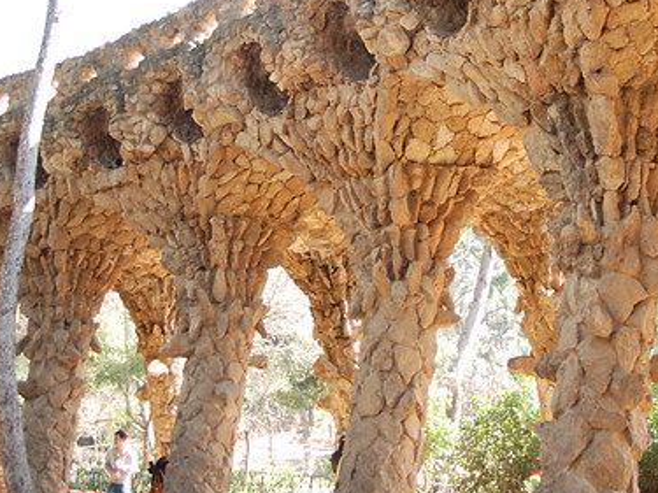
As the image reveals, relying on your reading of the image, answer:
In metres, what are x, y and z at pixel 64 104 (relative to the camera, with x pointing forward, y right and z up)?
(12.55, -2.82, 1.53)

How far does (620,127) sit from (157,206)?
5.89m

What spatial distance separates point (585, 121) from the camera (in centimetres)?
701

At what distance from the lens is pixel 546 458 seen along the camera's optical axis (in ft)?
22.3

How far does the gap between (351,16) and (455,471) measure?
873cm

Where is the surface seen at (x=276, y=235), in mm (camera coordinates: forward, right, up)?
(11537, -516, 109)

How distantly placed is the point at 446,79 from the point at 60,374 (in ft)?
23.0

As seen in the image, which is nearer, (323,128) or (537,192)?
(323,128)

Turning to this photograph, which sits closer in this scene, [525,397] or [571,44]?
[571,44]

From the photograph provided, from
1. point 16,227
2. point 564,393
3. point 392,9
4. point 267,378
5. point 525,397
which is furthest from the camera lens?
point 267,378

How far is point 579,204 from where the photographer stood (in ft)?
22.8

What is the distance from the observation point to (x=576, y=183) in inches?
276

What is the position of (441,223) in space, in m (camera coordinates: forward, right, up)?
(9.04, 0.89, 0.18)

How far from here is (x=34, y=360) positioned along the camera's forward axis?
13.5m

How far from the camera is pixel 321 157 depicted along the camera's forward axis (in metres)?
9.56

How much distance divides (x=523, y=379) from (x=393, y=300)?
23.0 ft

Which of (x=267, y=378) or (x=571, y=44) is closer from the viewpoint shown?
(x=571, y=44)

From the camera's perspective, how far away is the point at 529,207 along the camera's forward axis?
12397 millimetres

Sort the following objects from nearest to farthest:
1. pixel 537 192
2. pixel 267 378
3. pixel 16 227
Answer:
pixel 16 227
pixel 537 192
pixel 267 378

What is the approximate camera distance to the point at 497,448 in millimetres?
14368

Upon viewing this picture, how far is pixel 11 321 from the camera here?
30.7 ft

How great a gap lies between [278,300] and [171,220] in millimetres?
14416

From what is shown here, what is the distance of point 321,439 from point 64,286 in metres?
19.7
